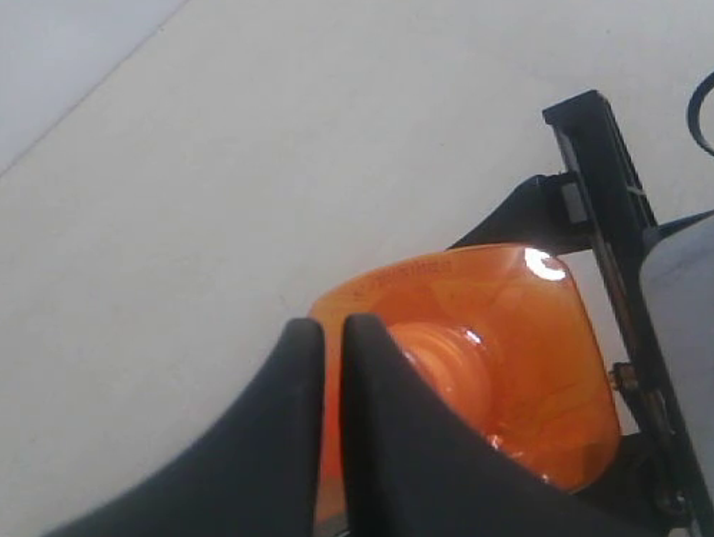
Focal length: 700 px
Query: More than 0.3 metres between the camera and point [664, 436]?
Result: No.
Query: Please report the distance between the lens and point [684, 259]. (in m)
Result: Depth: 0.142 metres.
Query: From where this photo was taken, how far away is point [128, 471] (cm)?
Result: 39.5 centimetres or so.
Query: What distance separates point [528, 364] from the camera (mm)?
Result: Roughly 177 millimetres.
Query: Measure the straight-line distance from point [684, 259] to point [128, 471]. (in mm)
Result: It comes to 336 millimetres.
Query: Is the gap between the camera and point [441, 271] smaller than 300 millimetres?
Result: Yes.
